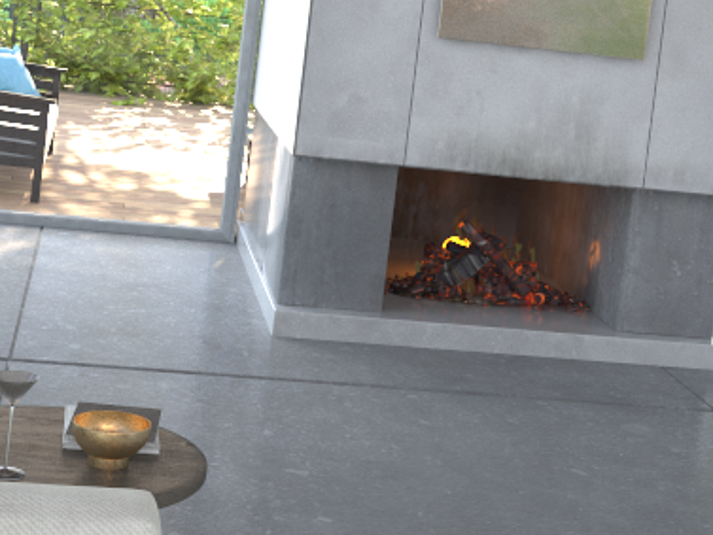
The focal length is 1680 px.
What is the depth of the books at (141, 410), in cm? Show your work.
Opposite edges: (63, 425), (159, 431)
Real size ≈ 22.9 cm
Size in pixels = √((159 - 63)² + (431 - 425)²) = 96 px
Depth = focal length × real size / size in pixels = 1680 × 22.9 / 96 = 400.8 cm
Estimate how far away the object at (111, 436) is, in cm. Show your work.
Opposite edges: (70, 428), (152, 428)
Real size ≈ 18.2 cm
Size in pixels = 152 - 70 = 82 px
Depth = focal length × real size / size in pixels = 1680 × 18.2 / 82 = 372.9 cm
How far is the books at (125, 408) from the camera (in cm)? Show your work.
Opposite edges: (63, 426), (159, 430)
Real size ≈ 22.8 cm
Size in pixels = √((159 - 63)² + (430 - 426)²) = 96 px
Depth = focal length × real size / size in pixels = 1680 × 22.8 / 96 = 399.0 cm
